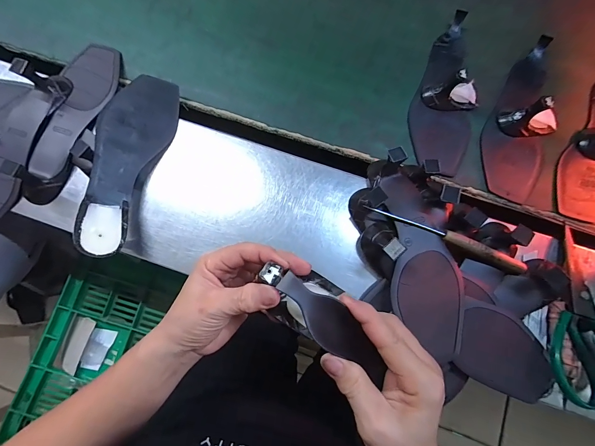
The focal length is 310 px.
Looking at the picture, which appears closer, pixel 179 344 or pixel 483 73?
pixel 179 344

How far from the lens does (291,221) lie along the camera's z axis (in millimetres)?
406

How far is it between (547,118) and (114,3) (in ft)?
2.264

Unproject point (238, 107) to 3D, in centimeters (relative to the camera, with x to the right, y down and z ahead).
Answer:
(-8.9, -17.5, 46.6)

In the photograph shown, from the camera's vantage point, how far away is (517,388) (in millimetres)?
352

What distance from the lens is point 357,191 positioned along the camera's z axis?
413 millimetres

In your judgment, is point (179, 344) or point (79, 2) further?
point (79, 2)

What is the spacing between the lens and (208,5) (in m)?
0.499

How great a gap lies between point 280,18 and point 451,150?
1.098ft

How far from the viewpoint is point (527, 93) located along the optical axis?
1.515ft

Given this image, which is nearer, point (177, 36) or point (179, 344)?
point (179, 344)

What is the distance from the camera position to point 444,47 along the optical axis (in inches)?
18.87

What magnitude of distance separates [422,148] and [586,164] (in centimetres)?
22.9

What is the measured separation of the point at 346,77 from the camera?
46.7 centimetres

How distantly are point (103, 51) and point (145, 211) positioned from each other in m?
0.272

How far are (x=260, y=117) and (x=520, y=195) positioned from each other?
38.5cm

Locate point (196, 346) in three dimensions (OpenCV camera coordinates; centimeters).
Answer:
(-8.6, 10.5, 26.3)

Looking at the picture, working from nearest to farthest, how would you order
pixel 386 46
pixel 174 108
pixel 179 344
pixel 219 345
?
1. pixel 179 344
2. pixel 219 345
3. pixel 174 108
4. pixel 386 46

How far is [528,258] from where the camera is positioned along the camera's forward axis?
0.392m

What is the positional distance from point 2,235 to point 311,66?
1.908 feet

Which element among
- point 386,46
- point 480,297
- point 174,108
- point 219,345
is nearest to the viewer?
point 219,345

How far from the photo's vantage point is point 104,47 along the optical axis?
47.7 cm

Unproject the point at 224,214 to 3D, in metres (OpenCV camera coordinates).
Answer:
(-0.097, -0.011, 0.407)
